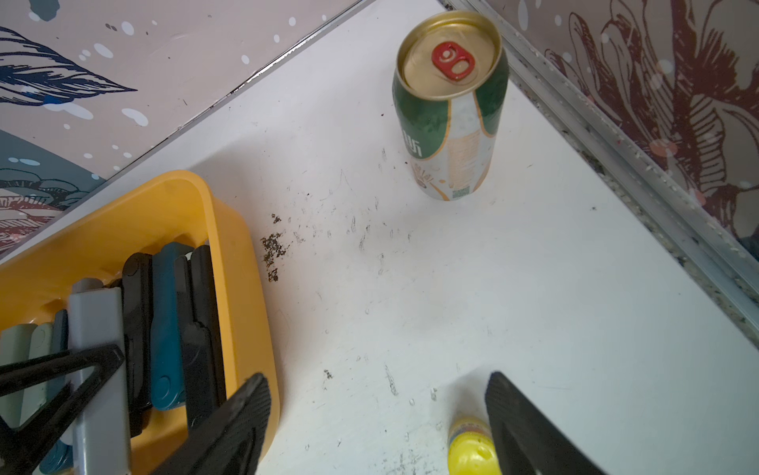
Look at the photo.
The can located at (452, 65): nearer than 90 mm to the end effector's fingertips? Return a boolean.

False

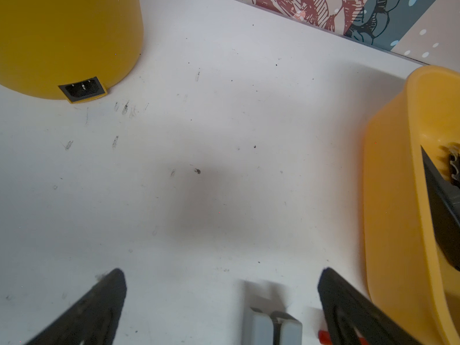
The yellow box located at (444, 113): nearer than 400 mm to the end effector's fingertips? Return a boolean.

True

